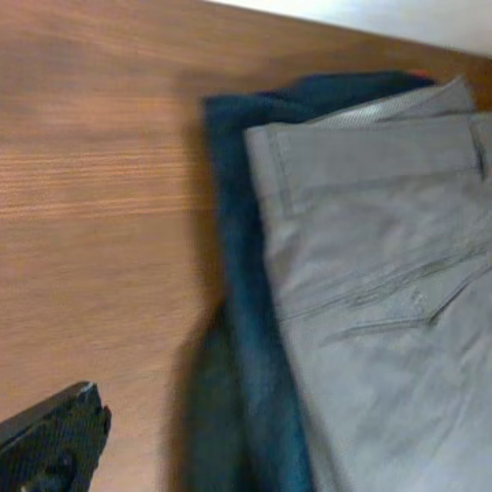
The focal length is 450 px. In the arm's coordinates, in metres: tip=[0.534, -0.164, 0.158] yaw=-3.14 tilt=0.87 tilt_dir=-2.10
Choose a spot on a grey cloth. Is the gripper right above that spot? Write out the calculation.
Grey cloth: at (432, 323)
Spot straight below the gripper: (145, 387)
Error right in the image ~ 0.159 m
Error up in the image ~ 0.040 m
Image right, in the arm's axes = (cos(yaw), sin(yaw)) = (cos(-3.14), sin(-3.14)) = (-1.000, -0.002)
Image up, in the arm's axes = (-sin(yaw), cos(yaw)) = (0.002, -1.000)
Move = error right * image right + error up * image up = 0.159 * (-1.000, -0.002) + 0.040 * (0.002, -1.000) = (-0.159, -0.040) m
Goal = tip + move = (0.534, -0.164) + (-0.159, -0.040) = (0.375, -0.204) m
Distance to move = sqrt((-0.159)**2 + (-0.040)**2) = 0.164 m
Lined up (within 0.02 m)? 0.164 >= 0.02, so no
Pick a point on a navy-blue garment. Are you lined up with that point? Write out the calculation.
Navy-blue garment: at (323, 94)
Spot straight below the gripper: (145, 387)
Error right in the image ~ 0.085 m
Error up in the image ~ 0.186 m
Image right, in the arm's axes = (cos(yaw), sin(yaw)) = (cos(-3.14), sin(-3.14)) = (-1.000, -0.002)
Image up, in the arm's axes = (-sin(yaw), cos(yaw)) = (0.002, -1.000)
Move = error right * image right + error up * image up = 0.085 * (-1.000, -0.002) + 0.186 * (0.002, -1.000) = (-0.085, -0.186) m
Goal = tip + move = (0.534, -0.164) + (-0.085, -0.186) = (0.449, -0.350) m
Distance to move = sqrt((-0.085)**2 + (-0.186)**2) = 0.205 m
Lined up (within 0.02 m)? 0.205 >= 0.02, so no
